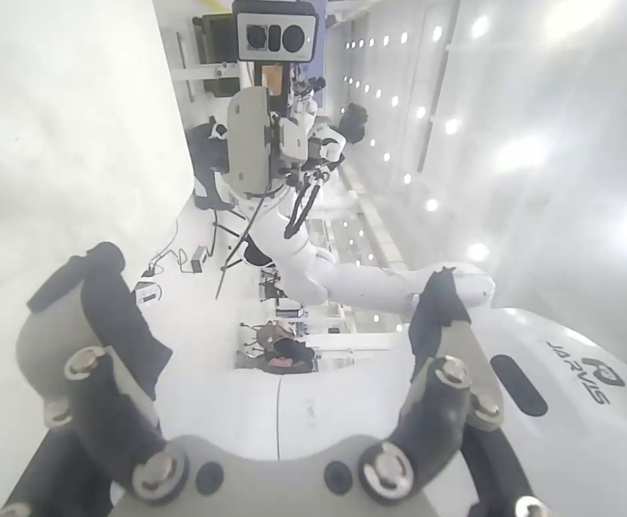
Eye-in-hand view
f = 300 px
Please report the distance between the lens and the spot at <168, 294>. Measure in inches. Its depth is about 76.8 in.
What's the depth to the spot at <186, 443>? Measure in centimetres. About 6.0 cm.
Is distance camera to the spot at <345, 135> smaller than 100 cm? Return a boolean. False
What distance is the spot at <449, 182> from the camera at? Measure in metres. 5.476 m from the camera.
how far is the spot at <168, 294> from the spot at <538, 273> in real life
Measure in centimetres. About 458.1 cm apart.
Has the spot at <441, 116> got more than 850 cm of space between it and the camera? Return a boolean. False
